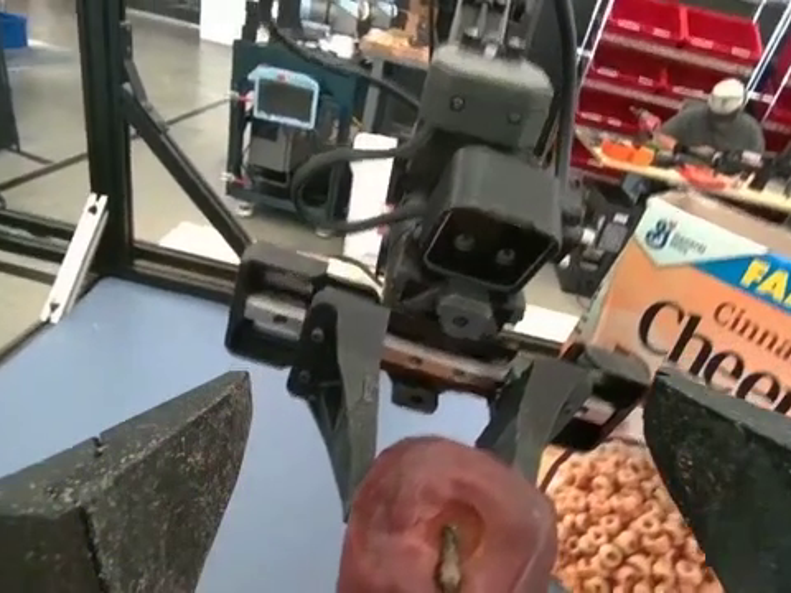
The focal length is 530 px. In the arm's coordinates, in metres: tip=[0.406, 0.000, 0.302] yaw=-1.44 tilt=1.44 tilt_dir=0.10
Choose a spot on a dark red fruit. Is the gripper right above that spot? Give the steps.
Dark red fruit: at (442, 496)
Where the gripper would land: (397, 538)
Offset right in the image ≈ 0.010 m
Offset up in the image ≈ 0.009 m
Image right, in the arm's axes = (cos(yaw), sin(yaw)) = (cos(-1.44), sin(-1.44)) = (0.130, -0.991)
Image up, in the arm's axes = (-sin(yaw), cos(yaw)) = (0.991, 0.130)
Move = offset right × image right + offset up × image up = 0.010 × (0.130, -0.991) + 0.009 × (0.991, 0.130) = (0.010, -0.009) m
Target = tip + move = (0.406, 0.000) + (0.010, -0.009) = (0.416, -0.009) m
Length of the move = √(0.010² + (-0.009)²) = 0.013 m
Lined up (within 0.02 m)? 0.013 < 0.02, so yes
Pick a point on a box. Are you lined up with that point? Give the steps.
Box: at (735, 303)
Where the gripper would land: (397, 538)
Offset right in the image ≈ 0.186 m
Offset up in the image ≈ 0.161 m
Image right, in the arm's axes = (cos(yaw), sin(yaw)) = (cos(-1.44), sin(-1.44)) = (0.130, -0.991)
Image up, in the arm's axes = (-sin(yaw), cos(yaw)) = (0.991, 0.130)
Move = offset right × image right + offset up × image up = 0.186 × (0.130, -0.991) + 0.161 × (0.991, 0.130) = (0.184, -0.163) m
Target = tip + move = (0.406, 0.000) + (0.184, -0.163) = (0.590, -0.163) m
Length of the move = √(0.184² + (-0.163)²) = 0.246 m
Lined up (within 0.02 m)? 0.246 ≥ 0.02, so no
